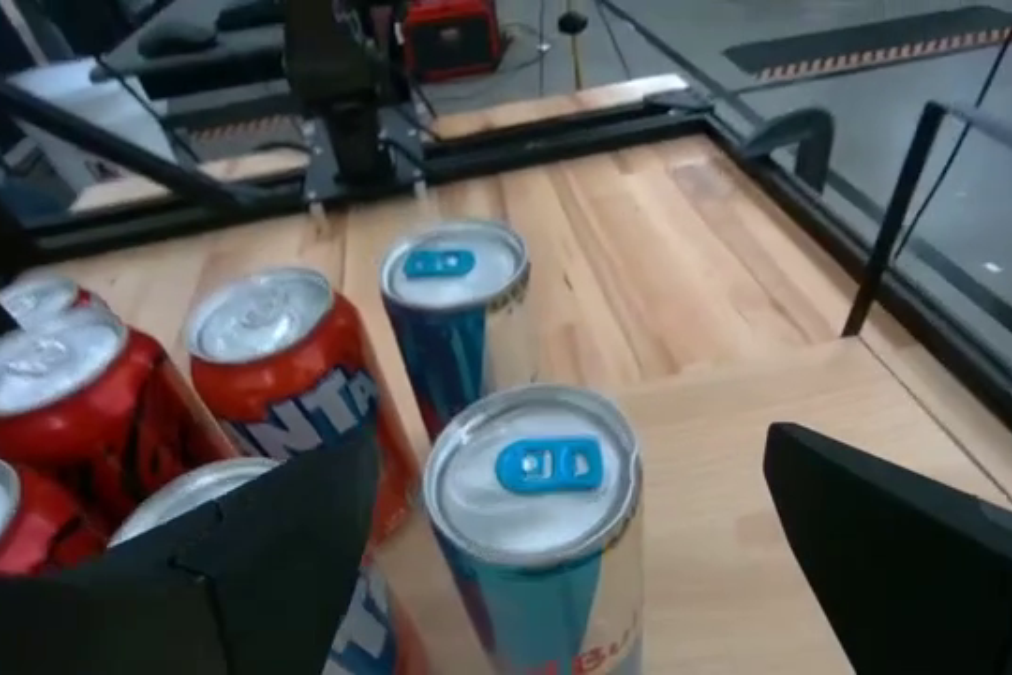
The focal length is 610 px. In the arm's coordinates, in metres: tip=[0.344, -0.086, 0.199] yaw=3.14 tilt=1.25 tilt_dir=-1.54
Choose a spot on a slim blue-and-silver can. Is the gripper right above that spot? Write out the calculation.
Slim blue-and-silver can: pixel (531, 516)
Going straight down, the gripper lands at: (587, 555)
Offset right in the image ≈ -0.012 m
Offset up in the image ≈ 0.009 m
Image right, in the arm's axes = (cos(yaw), sin(yaw)) = (cos(3.14), sin(3.14)) = (-1.000, 0.002)
Image up, in the arm's axes = (-sin(yaw), cos(yaw)) = (-0.002, -1.000)
Move = offset right × image right + offset up × image up = -0.012 × (-1.000, 0.002) + 0.009 × (-0.002, -1.000) = (0.012, -0.009) m
Target = tip + move = (0.344, -0.086) + (0.012, -0.009) = (0.356, -0.095) m
Length of the move = √(0.012² + (-0.009)²) = 0.015 m
Lined up (within 0.02 m)? 0.015 < 0.02, so yes
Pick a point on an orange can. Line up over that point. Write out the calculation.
Orange can: pixel (283, 392)
Going straight down, the gripper lands at: (587, 555)
Offset right in the image ≈ -0.099 m
Offset up in the image ≈ 0.079 m
Image right, in the arm's axes = (cos(yaw), sin(yaw)) = (cos(3.14), sin(3.14)) = (-1.000, 0.002)
Image up, in the arm's axes = (-sin(yaw), cos(yaw)) = (-0.002, -1.000)
Move = offset right × image right + offset up × image up = -0.099 × (-1.000, 0.002) + 0.079 × (-0.002, -1.000) = (0.099, -0.079) m
Target = tip + move = (0.344, -0.086) + (0.099, -0.079) = (0.443, -0.165) m
Length of the move = √(0.099² + (-0.079)²) = 0.127 m
Lined up already (within 0.02 m)? 0.127 ≥ 0.02, so no
